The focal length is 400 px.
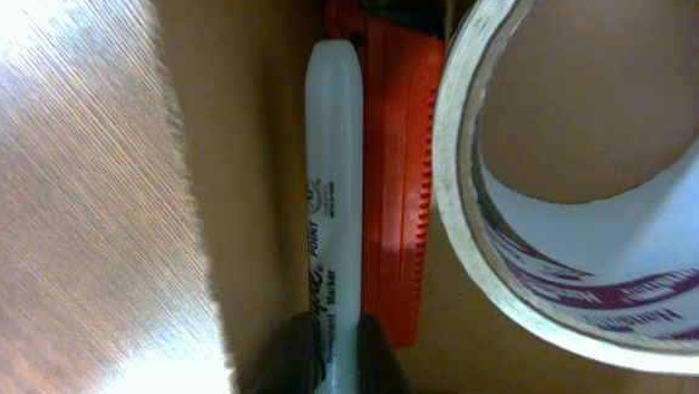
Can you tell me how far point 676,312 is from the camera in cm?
8.5

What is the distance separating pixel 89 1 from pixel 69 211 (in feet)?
0.332

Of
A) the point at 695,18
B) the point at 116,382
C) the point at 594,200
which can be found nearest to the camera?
the point at 695,18

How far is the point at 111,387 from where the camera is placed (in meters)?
0.237

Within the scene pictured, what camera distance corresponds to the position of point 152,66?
159 mm

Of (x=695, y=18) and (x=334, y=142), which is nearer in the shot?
(x=334, y=142)

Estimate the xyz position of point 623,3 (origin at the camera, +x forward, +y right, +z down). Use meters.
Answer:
(0.125, 0.086, -0.061)

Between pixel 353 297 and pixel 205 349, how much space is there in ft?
0.515

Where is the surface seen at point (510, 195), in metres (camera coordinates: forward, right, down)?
(0.150, 0.060, -0.001)

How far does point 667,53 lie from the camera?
128 millimetres

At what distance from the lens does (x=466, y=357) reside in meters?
0.182

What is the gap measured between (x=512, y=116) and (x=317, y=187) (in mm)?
93

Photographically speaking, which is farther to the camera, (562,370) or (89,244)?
(89,244)

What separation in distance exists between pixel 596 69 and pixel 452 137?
0.095m

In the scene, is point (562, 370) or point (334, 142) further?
point (562, 370)

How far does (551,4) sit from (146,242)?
19.7 cm

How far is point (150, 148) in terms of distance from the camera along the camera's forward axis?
0.566ft

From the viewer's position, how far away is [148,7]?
0.150m

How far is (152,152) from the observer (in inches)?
6.83

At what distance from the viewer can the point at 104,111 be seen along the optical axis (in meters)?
0.170

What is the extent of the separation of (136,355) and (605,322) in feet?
0.760

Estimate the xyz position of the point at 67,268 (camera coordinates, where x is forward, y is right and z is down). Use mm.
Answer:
(208, -151, 38)

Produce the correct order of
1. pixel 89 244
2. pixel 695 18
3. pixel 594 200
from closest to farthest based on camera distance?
pixel 695 18, pixel 594 200, pixel 89 244
